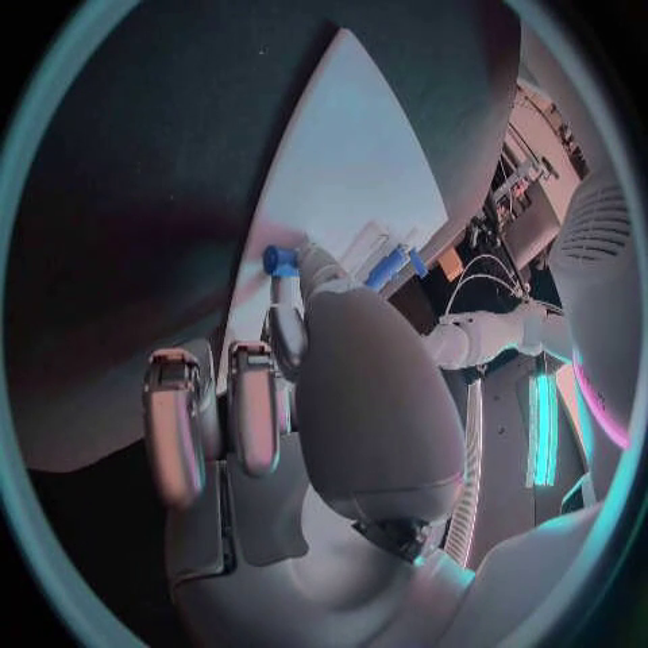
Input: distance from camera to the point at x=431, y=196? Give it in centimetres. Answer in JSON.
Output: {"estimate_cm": 18}
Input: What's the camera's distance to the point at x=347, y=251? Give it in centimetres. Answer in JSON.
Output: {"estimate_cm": 18}
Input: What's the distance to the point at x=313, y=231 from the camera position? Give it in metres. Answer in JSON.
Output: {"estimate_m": 0.12}
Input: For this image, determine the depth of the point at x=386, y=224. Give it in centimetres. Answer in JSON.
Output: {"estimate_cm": 18}
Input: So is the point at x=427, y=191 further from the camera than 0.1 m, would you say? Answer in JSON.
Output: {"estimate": true}
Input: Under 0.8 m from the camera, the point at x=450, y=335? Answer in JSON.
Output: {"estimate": true}
